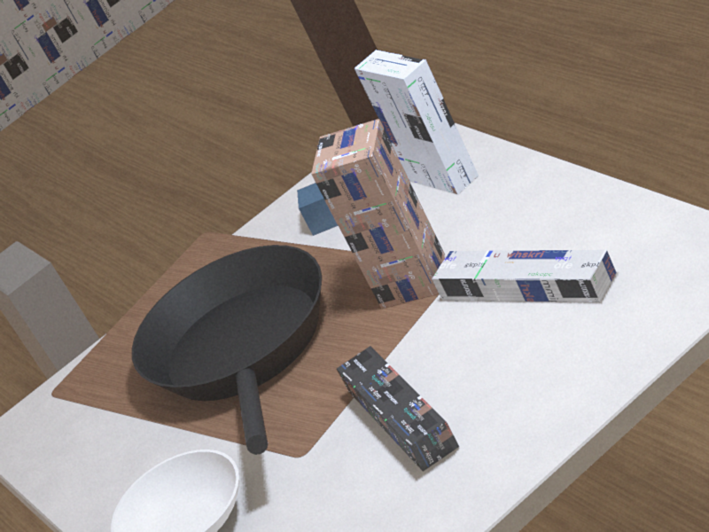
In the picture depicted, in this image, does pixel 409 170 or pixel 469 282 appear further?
pixel 409 170

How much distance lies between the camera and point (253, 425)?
180.4cm

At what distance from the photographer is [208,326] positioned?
6.921ft

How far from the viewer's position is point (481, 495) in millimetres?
1693

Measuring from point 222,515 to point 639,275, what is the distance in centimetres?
49.5

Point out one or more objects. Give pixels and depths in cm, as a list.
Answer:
- pan (232, 329): 208.4 cm

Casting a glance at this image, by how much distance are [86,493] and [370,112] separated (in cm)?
162.3

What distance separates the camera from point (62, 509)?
195.1cm

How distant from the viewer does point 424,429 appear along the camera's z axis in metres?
1.74

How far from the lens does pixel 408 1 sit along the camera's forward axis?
4.56 metres

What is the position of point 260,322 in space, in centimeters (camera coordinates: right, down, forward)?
(-10.9, 6.5, 207.2)

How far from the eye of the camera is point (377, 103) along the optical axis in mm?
2116

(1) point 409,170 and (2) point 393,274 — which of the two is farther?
(1) point 409,170

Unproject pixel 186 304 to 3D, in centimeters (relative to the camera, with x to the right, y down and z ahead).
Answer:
(-20.0, 4.6, 213.0)

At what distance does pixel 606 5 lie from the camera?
4119mm

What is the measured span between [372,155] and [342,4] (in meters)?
1.52

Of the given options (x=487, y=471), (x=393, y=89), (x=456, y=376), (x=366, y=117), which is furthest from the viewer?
(x=366, y=117)

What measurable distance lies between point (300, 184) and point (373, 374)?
50.1 cm
